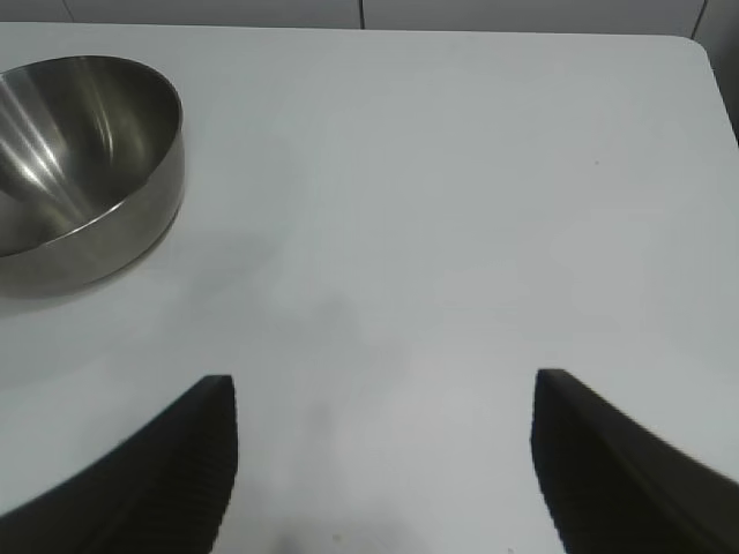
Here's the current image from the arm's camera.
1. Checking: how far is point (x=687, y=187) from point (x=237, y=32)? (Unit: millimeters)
417 mm.
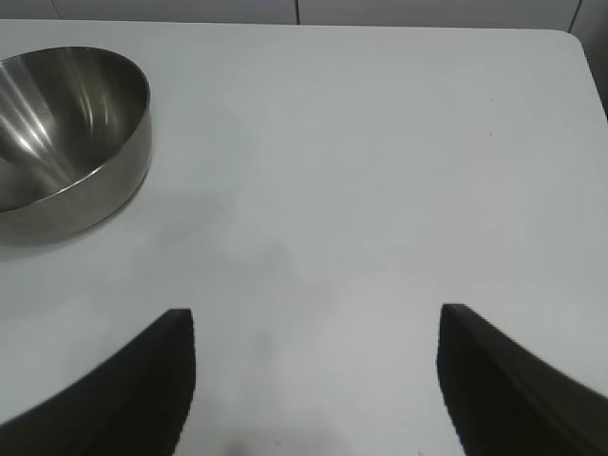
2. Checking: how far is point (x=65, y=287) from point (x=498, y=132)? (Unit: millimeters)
370 mm.
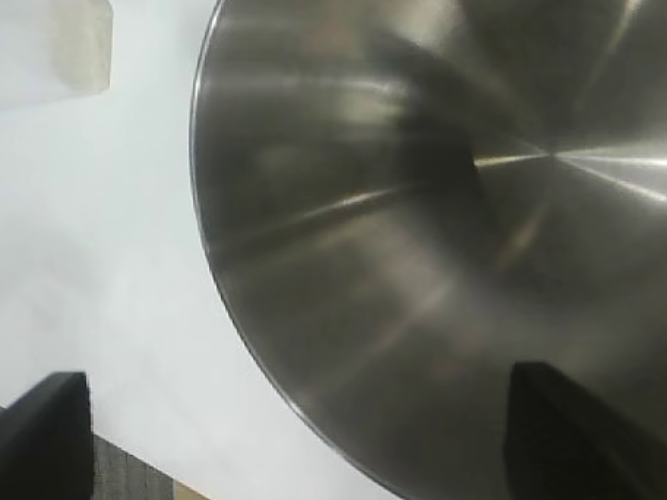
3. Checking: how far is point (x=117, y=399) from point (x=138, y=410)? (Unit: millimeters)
14 mm.
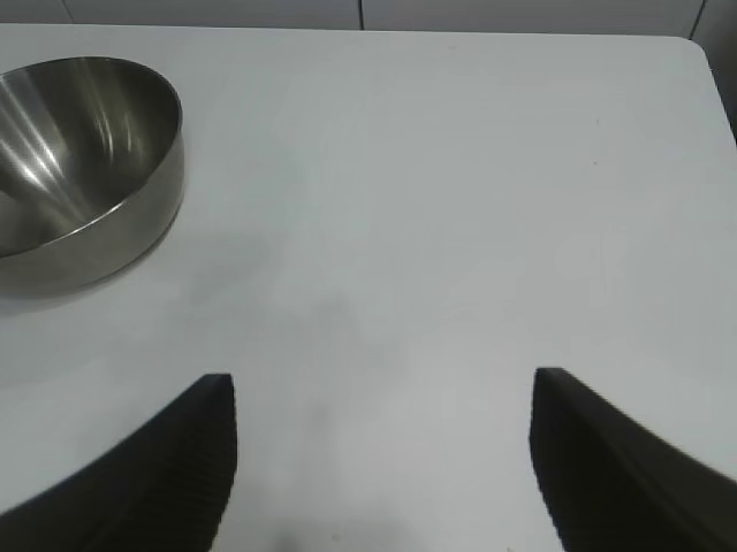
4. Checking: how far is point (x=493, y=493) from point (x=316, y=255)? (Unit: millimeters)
176 mm.
